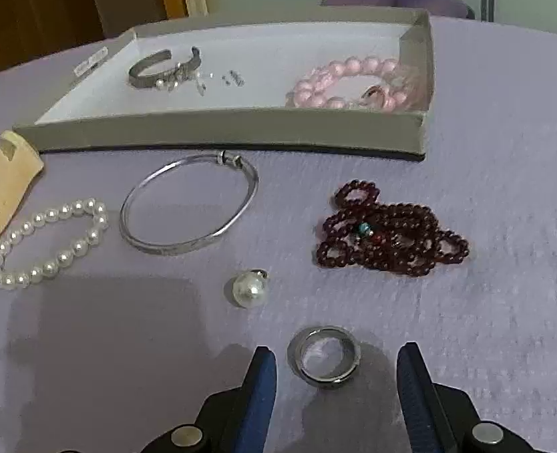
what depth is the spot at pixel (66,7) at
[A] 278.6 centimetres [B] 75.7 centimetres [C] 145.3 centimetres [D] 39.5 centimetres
[C] 145.3 centimetres
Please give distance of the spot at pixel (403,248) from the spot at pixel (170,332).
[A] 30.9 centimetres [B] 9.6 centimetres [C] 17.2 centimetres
[B] 9.6 centimetres
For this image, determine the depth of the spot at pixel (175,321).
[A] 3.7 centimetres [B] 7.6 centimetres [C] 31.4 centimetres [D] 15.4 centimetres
[D] 15.4 centimetres
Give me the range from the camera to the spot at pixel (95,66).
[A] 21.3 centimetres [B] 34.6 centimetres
[B] 34.6 centimetres
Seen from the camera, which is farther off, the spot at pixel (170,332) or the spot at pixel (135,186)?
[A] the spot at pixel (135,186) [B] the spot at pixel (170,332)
[A] the spot at pixel (135,186)
